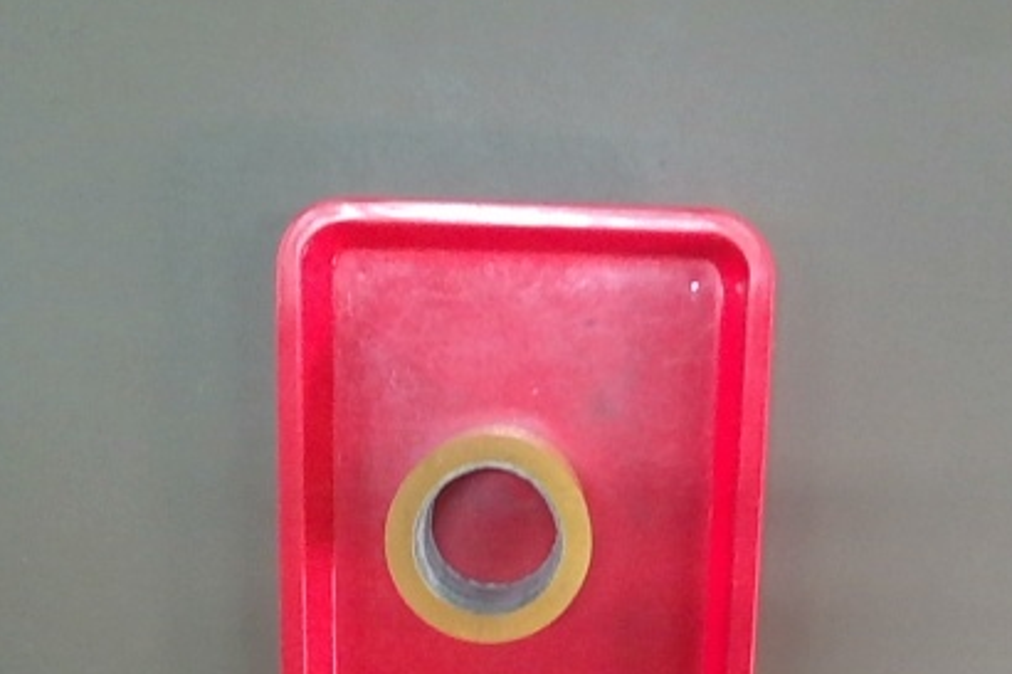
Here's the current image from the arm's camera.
- viewer distance to the red tray at pixel 559,359: 54.1 centimetres
- width of the tape at pixel 492,613: 10.7 centimetres
